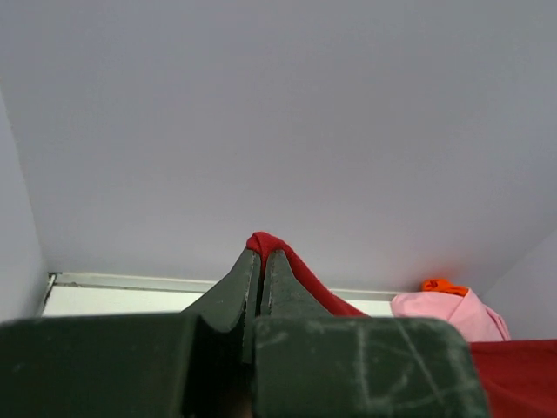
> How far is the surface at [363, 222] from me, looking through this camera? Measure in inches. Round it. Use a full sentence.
The distance from the camera to the surface at [363, 222] is 30 inches.
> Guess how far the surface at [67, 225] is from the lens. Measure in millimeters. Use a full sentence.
From where the picture was taken, the surface at [67, 225] is about 657 millimeters away.
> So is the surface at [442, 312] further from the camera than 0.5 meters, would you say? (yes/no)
yes
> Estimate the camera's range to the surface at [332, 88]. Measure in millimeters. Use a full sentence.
From the viewpoint of this photo, the surface at [332, 88] is 542 millimeters away.
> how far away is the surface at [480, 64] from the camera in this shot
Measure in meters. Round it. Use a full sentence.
The surface at [480, 64] sits 0.55 meters from the camera.
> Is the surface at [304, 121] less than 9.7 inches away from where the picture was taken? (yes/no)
no
